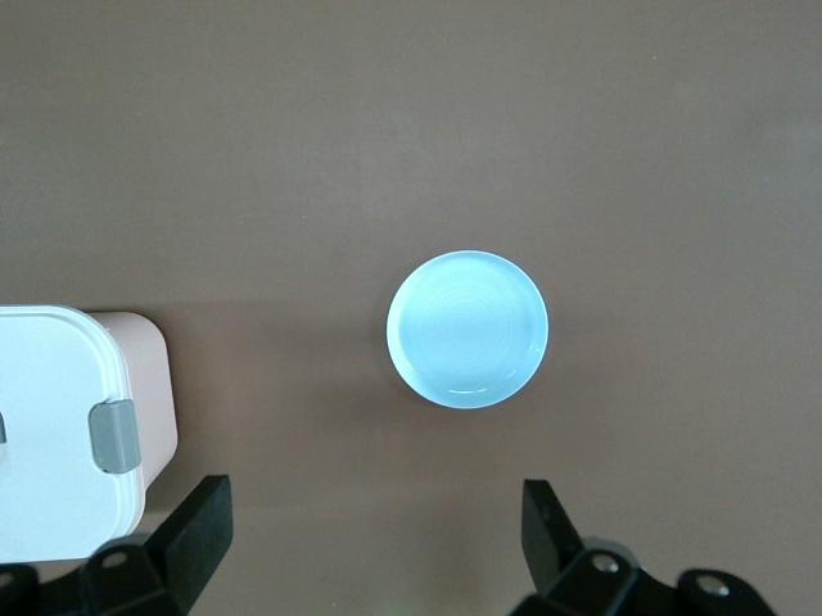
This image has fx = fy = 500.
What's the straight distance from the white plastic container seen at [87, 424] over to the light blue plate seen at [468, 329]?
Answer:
About 38.6 cm
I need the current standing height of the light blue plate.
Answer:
About 1.7 cm
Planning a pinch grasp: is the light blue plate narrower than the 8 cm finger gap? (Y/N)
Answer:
N
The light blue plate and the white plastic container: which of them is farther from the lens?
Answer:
The light blue plate
